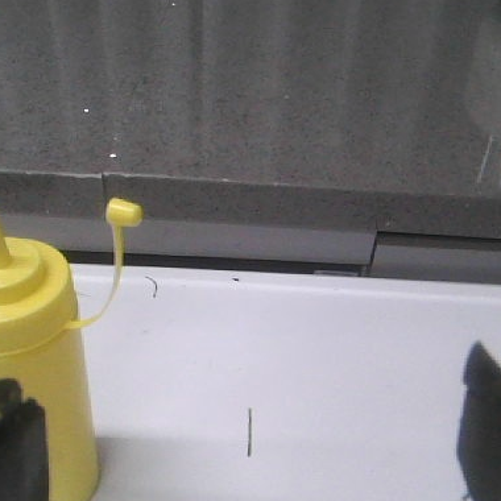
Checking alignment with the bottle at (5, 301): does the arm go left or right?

Left.

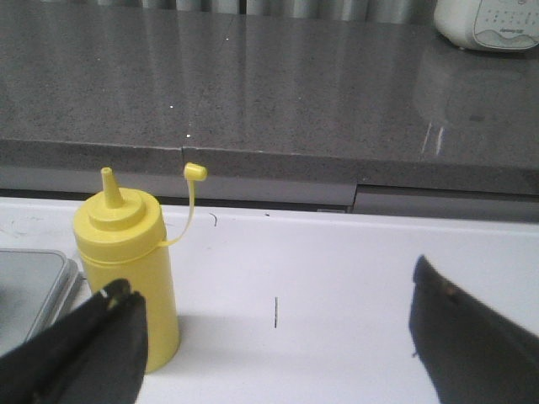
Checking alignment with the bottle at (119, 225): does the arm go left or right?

Left.

